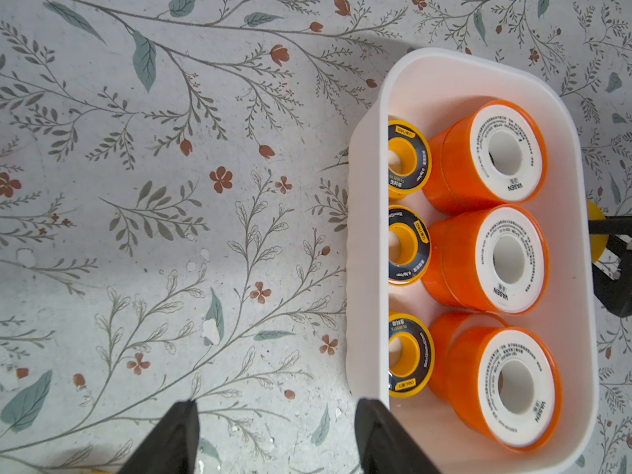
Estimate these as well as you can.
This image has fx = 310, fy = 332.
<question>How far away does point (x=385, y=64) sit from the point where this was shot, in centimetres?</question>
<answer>roughly 26.9 cm</answer>
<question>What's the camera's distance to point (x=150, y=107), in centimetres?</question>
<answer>roughly 19.9 cm</answer>
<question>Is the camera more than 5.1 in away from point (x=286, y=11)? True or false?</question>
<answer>true</answer>
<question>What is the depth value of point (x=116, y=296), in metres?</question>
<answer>roughly 0.179 m</answer>
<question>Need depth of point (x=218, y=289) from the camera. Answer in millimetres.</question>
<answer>roughly 202 mm</answer>
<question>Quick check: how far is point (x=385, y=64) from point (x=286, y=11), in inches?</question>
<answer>roughly 3.6 in</answer>
